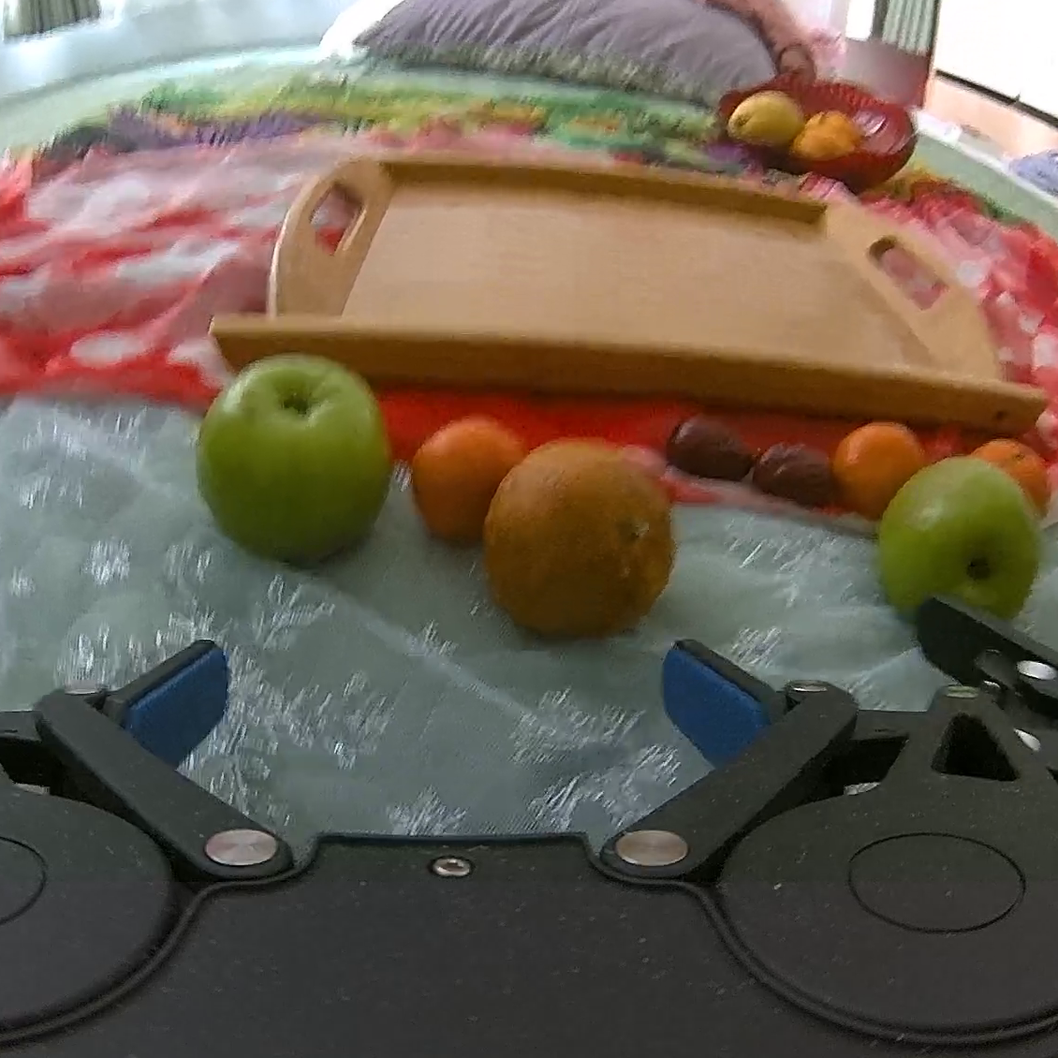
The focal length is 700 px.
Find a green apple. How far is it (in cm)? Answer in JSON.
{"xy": [295, 454], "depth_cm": 17.9}
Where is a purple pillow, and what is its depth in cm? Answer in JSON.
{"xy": [581, 14], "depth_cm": 87.1}
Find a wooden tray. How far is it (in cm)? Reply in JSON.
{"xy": [555, 276], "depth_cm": 33.8}
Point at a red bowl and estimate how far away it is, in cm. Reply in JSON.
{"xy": [888, 128], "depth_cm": 55.7}
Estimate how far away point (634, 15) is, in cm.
85.4
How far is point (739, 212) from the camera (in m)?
0.44
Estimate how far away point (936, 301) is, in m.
0.32
